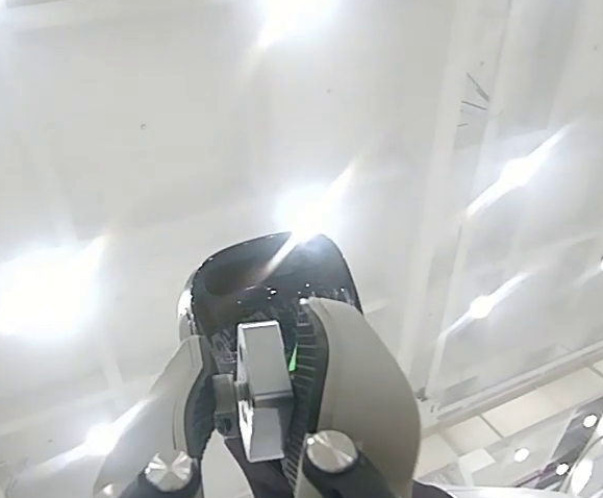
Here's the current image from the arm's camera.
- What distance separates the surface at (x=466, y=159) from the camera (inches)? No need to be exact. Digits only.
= 149
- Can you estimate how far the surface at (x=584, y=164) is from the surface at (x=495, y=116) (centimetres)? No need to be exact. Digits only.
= 111
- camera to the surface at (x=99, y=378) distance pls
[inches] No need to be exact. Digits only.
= 130
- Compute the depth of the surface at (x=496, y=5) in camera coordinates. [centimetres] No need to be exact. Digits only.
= 340
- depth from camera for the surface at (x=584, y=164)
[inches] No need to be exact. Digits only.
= 167
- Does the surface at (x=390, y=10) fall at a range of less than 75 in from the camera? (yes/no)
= no
